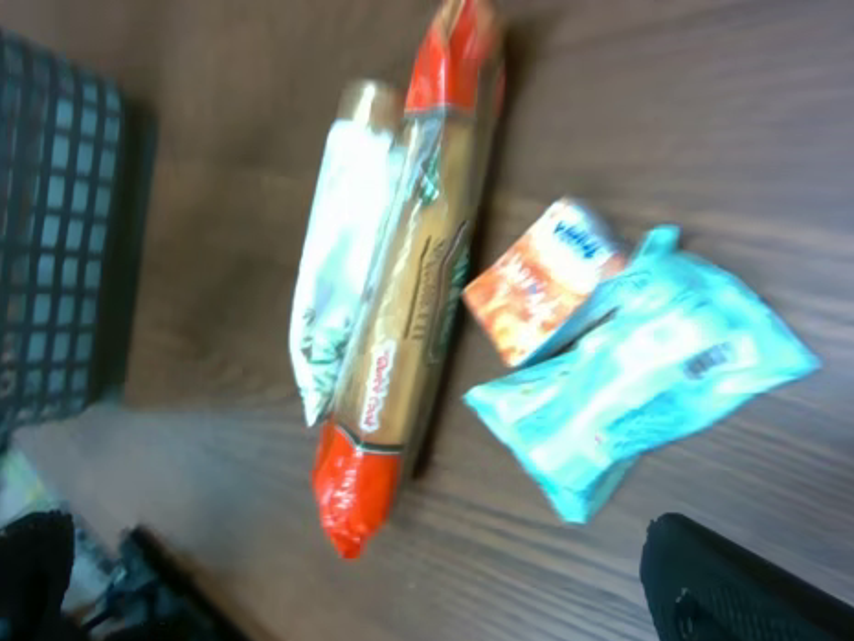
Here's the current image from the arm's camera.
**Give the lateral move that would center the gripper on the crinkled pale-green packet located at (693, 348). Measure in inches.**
right: 5.4 inches

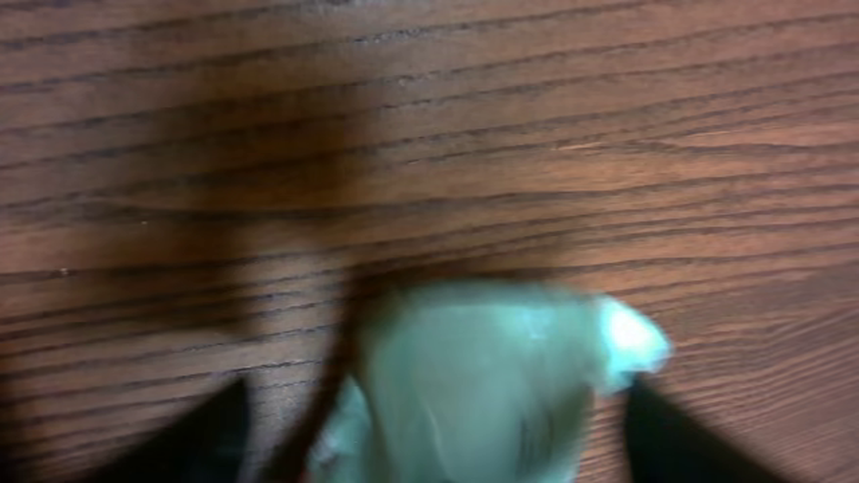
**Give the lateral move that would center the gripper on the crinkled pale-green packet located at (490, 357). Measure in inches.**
right: 0.6 inches

